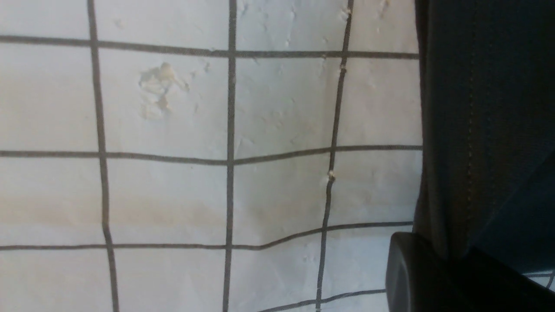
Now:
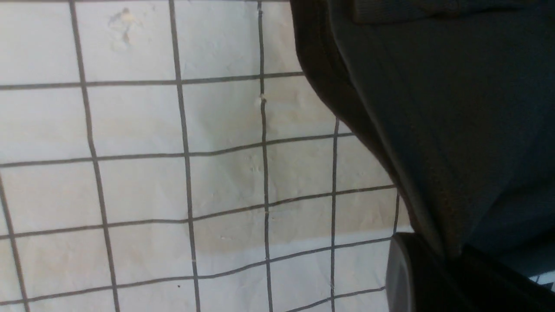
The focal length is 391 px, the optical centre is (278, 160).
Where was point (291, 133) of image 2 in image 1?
[360, 218]
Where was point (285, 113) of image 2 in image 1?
[357, 195]
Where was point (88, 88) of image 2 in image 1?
[108, 160]
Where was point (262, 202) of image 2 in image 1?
[313, 297]
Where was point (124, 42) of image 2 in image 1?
[160, 104]
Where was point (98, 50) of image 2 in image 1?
[124, 113]
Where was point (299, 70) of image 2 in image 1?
[383, 143]
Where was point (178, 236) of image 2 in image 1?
out of view
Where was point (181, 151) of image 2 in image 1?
[222, 242]
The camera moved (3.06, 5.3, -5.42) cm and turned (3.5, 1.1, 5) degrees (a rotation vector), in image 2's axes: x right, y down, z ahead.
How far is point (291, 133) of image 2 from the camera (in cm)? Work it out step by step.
In image 1: (360, 218)
Lens distortion: small
Without the rotation = (360, 218) rotated by (-3.5, -1.1, -5) degrees = (359, 235)
Parallax in y = 235 - 133 = 102 px
Pixels from centre = 235 - 160 = 75 px
Depth = (focal length * move down - pixels from centre * move ahead) / parallax = (391 * 5.3 - 75 * (-5.42)) / 102 = (2072.3 - (-406.5)) / 102 = 2478.8 / 102 = 24.3 cm
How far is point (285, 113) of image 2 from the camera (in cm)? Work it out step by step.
In image 1: (357, 195)
Lens distortion: small
Without the rotation = (357, 195) rotated by (-3.5, -1.1, -5) degrees = (354, 212)
Parallax in y = 212 - 113 = 99 px
Pixels from centre = 212 - 160 = 52 px
Depth = (focal length * move down - pixels from centre * move ahead) / parallax = (391 * 5.3 - 52 * (-5.42)) / 99 = (2072.3 - (-281.84)) / 99 = 2354.14 / 99 = 23.8 cm
